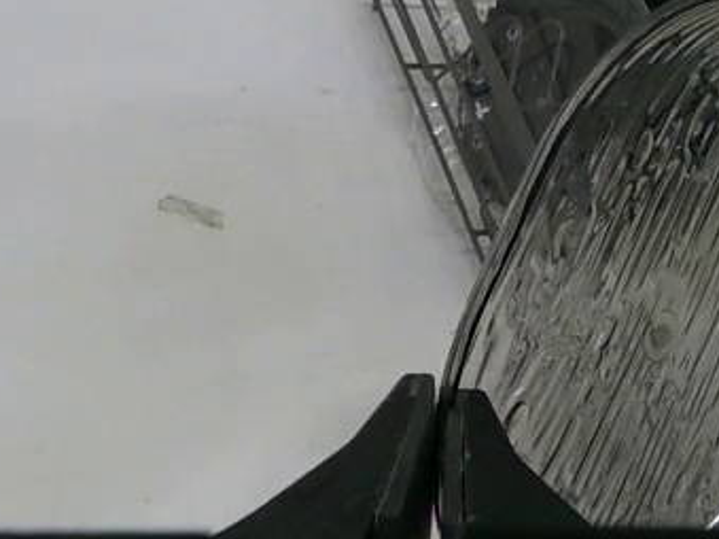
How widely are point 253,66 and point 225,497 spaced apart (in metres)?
0.231

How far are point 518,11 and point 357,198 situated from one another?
14.2 cm

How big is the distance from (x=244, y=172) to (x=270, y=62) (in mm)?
76

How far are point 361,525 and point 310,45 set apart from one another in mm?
432

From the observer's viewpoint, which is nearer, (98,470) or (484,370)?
(484,370)

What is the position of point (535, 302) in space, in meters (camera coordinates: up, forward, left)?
(-0.007, 0.163, -0.035)

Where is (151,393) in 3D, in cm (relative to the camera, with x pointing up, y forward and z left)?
(-5.2, 36.2, 8.6)

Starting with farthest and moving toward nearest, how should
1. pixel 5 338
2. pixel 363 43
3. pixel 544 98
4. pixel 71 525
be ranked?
pixel 363 43
pixel 544 98
pixel 5 338
pixel 71 525

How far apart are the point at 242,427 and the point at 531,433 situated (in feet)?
0.730

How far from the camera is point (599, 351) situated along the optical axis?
0.583 feet

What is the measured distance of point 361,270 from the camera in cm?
43.2

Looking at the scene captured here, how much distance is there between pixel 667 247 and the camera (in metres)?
0.185

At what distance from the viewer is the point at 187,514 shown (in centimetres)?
34.5

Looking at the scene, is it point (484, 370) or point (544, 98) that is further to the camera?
point (544, 98)

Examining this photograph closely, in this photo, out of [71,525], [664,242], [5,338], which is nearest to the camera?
[664,242]

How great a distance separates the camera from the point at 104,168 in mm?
401

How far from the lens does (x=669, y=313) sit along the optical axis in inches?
7.43

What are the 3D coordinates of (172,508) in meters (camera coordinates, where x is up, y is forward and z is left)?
(-0.096, 0.344, 0.074)

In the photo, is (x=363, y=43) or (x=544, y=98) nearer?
(x=544, y=98)

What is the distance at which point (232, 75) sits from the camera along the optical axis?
454 millimetres

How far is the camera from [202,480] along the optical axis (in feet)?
1.159

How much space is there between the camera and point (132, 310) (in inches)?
14.78

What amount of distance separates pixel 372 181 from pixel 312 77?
0.069 meters
